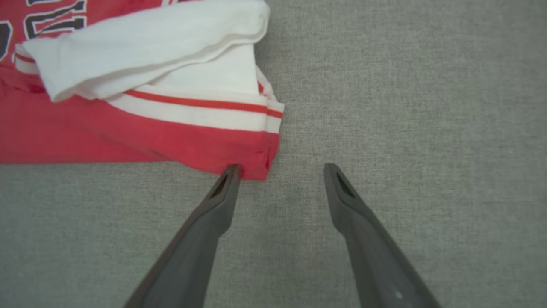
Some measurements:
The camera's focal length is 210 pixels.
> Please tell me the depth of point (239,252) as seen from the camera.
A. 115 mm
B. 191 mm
A
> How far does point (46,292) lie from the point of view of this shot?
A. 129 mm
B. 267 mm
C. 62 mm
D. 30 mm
A
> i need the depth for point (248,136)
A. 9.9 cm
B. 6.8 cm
A
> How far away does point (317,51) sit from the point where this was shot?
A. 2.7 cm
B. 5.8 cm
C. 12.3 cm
C
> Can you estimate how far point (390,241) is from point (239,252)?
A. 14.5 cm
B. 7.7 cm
B
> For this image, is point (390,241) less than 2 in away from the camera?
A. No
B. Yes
A
